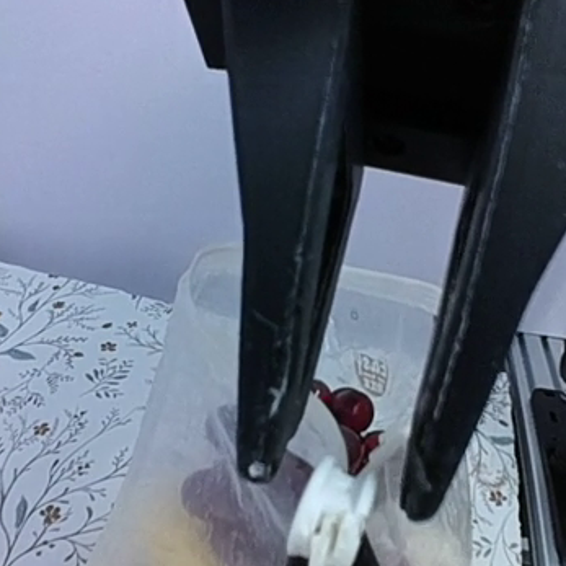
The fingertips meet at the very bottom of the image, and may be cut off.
gap between jaw tips and the white slider, in cm?
=> 1.4
